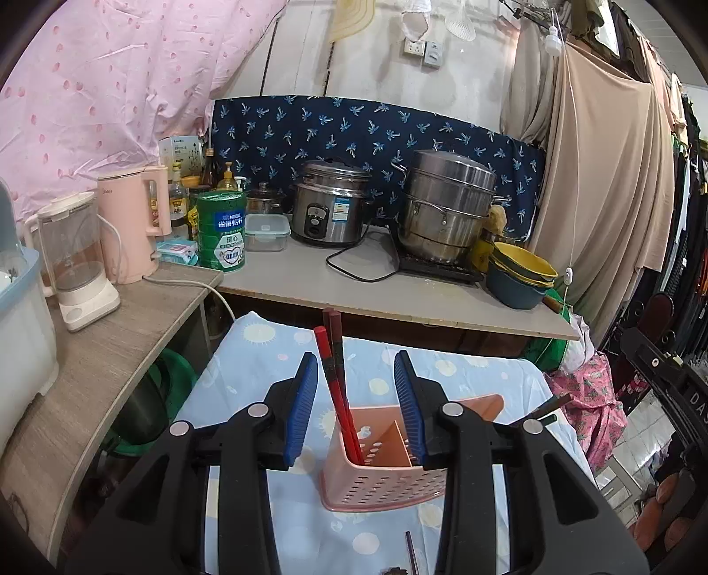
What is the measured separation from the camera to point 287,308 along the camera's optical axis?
627 millimetres

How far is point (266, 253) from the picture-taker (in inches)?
29.72

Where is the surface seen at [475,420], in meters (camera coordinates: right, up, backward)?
(0.035, -0.039, -0.068)

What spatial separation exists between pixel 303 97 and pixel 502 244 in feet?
2.982

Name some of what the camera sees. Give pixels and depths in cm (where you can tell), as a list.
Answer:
- counter [390, 297]: 66.6 cm
- thin utensil [412, 553]
- blue dotted tablecloth [248, 389]: 36.4 cm
- green tin [221, 230]: 56.9 cm
- pink slotted utensil basket [381, 482]: 19.2 cm
- pink kettle [133, 221]: 41.6 cm

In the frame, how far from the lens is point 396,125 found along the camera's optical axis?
2.983ft

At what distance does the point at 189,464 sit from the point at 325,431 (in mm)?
319

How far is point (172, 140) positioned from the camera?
2.364ft

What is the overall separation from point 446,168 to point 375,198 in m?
0.450

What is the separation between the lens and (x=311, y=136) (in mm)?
943

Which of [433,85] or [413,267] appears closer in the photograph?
[413,267]

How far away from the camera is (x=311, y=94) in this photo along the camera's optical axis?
3.083 ft

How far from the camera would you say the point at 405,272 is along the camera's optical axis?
2.650ft

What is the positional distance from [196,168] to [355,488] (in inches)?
45.90

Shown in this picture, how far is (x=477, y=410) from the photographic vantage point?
263mm

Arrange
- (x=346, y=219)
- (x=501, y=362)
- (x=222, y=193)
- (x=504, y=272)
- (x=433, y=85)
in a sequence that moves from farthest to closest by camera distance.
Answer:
(x=433, y=85) > (x=346, y=219) > (x=504, y=272) > (x=222, y=193) > (x=501, y=362)

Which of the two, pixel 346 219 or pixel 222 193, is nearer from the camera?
pixel 222 193

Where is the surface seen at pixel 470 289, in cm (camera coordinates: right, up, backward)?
(36.2, -0.6, -80.1)
